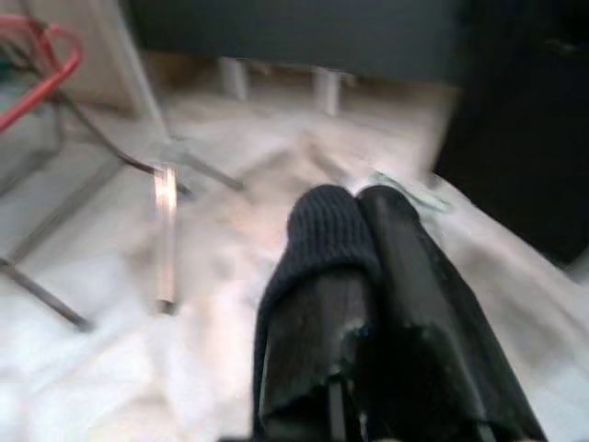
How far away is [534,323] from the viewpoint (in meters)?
0.80

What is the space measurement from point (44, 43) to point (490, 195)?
1.06 m

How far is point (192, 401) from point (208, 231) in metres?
0.43

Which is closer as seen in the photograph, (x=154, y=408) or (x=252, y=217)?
(x=154, y=408)

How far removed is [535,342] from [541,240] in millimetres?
216

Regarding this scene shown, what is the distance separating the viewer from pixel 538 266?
0.89m

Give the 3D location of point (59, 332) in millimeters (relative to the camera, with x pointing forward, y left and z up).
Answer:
(848, 541, -268)

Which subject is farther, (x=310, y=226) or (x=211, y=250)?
(x=211, y=250)

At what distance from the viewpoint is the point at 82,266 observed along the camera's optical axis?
3.147 feet

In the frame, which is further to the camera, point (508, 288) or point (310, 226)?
point (508, 288)

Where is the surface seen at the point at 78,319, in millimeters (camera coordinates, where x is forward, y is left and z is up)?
(831, 487, -232)

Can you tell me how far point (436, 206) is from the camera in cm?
102.5

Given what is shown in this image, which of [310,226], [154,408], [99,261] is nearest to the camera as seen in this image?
[310,226]

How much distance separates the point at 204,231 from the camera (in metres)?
1.02

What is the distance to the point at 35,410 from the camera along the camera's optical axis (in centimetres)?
75.3

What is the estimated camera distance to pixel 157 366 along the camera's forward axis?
0.79 metres

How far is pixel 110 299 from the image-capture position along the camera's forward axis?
0.89m

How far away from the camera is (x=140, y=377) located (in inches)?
30.54

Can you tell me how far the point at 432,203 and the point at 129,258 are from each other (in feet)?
2.71

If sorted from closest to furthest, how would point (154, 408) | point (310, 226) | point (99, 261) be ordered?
point (310, 226) → point (154, 408) → point (99, 261)

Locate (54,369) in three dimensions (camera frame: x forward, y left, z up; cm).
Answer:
(80.0, 51.9, -33.2)

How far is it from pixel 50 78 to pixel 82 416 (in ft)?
2.51

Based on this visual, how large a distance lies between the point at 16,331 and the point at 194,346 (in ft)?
1.41
